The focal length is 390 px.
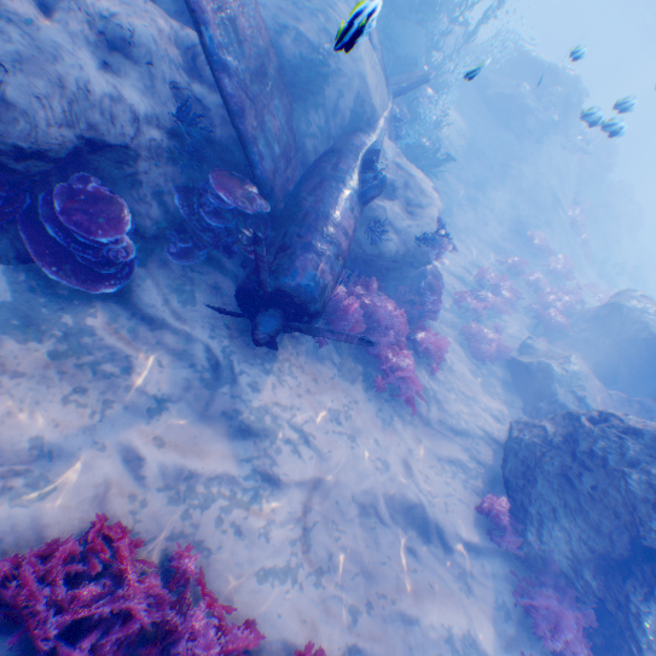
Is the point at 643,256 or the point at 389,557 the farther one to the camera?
the point at 643,256

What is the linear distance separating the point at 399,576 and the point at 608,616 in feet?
14.6

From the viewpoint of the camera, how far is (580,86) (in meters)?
21.0

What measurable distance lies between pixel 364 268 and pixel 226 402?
18.0 feet

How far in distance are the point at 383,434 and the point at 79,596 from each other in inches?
212

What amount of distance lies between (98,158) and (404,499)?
7381mm

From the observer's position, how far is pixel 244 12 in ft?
20.0

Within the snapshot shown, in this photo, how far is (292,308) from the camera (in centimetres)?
634

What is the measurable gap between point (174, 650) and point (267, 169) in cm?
663

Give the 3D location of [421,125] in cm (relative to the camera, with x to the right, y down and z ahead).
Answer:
(370, -807, 1509)

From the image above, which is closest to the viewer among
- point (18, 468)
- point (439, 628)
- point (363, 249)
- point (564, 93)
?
point (18, 468)

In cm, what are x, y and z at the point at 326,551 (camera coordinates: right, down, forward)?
(-1, 323, 569)

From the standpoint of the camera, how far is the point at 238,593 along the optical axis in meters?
4.66

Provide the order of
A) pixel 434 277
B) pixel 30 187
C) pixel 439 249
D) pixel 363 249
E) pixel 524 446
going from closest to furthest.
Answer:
1. pixel 30 187
2. pixel 524 446
3. pixel 363 249
4. pixel 439 249
5. pixel 434 277

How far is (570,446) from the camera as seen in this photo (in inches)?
300

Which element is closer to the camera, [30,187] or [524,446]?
[30,187]

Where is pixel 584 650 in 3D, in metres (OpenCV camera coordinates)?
(4.35, 5.47, 6.68)

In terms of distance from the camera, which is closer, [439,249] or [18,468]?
[18,468]

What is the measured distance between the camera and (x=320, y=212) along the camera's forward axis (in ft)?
23.0

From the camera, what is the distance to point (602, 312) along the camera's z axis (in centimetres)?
1437

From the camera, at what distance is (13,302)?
466 cm

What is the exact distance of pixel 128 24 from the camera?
18.2 feet

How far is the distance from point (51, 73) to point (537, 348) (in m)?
13.9
